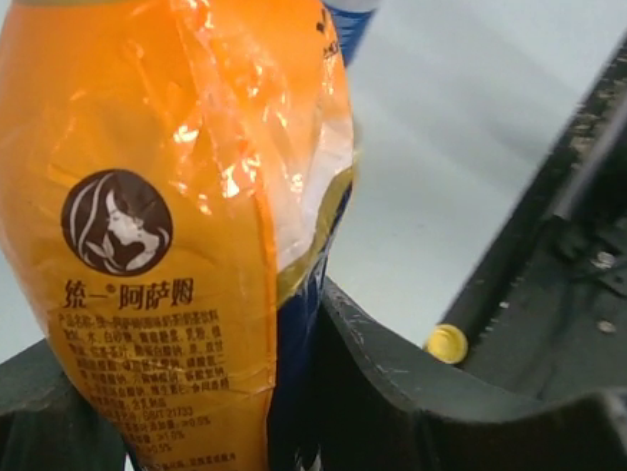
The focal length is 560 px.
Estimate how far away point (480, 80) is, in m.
0.525
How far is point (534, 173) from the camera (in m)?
0.501
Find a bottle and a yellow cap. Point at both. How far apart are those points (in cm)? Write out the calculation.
Bottle: pixel (168, 156), depth ≈ 6.9 cm
Yellow cap: pixel (448, 344), depth ≈ 44.7 cm
Offset in the image plane ≈ 21.1 cm
Depth offset = 44.7 - 6.9 = 37.8 cm
Distance = √(offset in the image plane² + depth offset²) = √(21.1² + 37.8²) = 43.3 cm
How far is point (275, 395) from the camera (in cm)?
9.0
